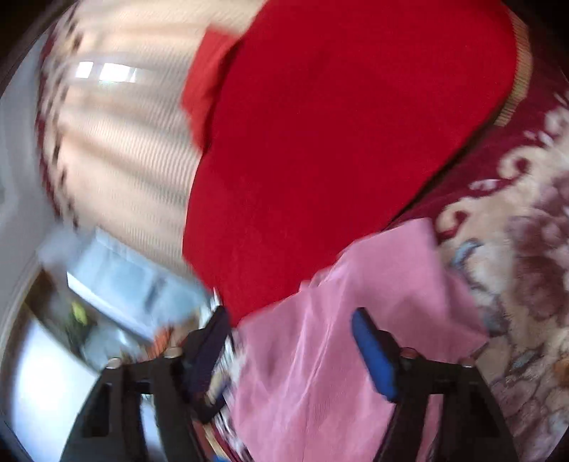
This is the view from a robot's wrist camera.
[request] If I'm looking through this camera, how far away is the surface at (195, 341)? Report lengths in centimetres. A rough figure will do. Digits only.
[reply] 8
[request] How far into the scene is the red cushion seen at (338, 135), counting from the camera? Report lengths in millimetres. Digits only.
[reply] 327
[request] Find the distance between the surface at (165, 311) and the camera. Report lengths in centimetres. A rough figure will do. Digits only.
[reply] 132
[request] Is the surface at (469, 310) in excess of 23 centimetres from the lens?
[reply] no
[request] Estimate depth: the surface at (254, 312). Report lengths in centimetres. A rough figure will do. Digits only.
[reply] 76
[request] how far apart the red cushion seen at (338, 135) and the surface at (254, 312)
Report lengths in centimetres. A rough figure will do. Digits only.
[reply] 64
